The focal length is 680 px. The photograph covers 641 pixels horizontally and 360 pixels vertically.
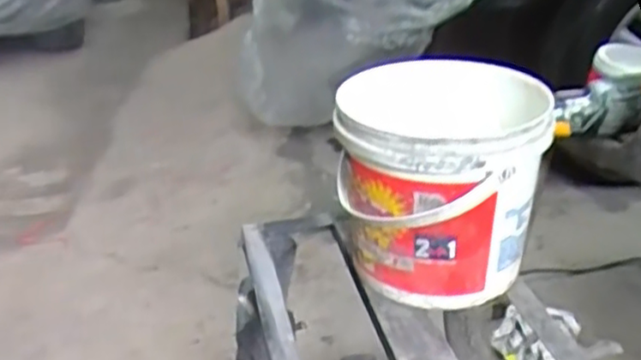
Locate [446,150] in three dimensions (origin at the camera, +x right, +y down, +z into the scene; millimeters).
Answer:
(102, -24, 553)

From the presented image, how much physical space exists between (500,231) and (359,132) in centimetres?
15.3

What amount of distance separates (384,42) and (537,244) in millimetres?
519

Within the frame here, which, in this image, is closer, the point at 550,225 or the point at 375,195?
the point at 375,195

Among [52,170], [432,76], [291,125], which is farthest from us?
[52,170]

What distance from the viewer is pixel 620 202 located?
4.907 feet

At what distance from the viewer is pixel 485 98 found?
0.742 metres

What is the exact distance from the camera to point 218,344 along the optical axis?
122.0cm

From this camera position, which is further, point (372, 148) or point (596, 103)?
point (596, 103)

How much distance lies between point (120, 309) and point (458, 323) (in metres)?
0.773

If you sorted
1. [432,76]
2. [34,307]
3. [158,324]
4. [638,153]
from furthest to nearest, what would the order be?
[34,307]
[158,324]
[638,153]
[432,76]

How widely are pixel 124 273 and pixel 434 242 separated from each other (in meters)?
1.093

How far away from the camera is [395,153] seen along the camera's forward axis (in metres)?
0.564

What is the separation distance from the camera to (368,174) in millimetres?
597

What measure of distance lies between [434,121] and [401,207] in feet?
0.562

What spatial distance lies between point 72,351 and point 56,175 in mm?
881

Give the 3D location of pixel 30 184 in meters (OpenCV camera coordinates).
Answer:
(-0.888, 0.014, 2.087)

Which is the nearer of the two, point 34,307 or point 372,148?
point 372,148

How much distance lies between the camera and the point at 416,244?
0.606 meters

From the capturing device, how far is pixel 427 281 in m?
0.630

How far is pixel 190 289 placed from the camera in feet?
4.475

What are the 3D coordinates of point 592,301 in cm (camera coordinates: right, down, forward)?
(46.4, 20.7, 116.3)

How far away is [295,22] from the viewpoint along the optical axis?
4.964 ft
